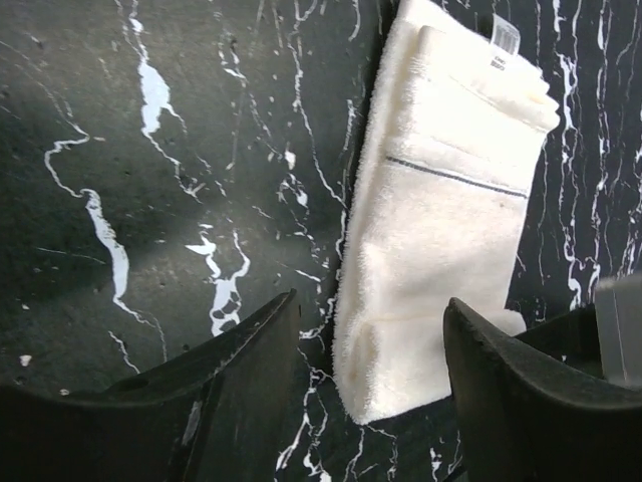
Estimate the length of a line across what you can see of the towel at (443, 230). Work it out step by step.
Actual size ≈ 22.8 cm
Opposite edges: (415, 406), (475, 33)
Size in pixels = √((475 - 415)² + (406 - 33)²) = 378 px
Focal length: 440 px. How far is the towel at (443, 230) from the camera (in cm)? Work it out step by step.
Depth = focal length × actual size / size in pixels = 440 × 22.8 / 378 = 26.5 cm
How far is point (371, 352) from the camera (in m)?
0.247
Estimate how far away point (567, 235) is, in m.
0.417
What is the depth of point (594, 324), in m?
0.208
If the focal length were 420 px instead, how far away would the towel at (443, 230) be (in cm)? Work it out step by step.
Depth = focal length × actual size / size in pixels = 420 × 22.8 / 378 = 25.3 cm
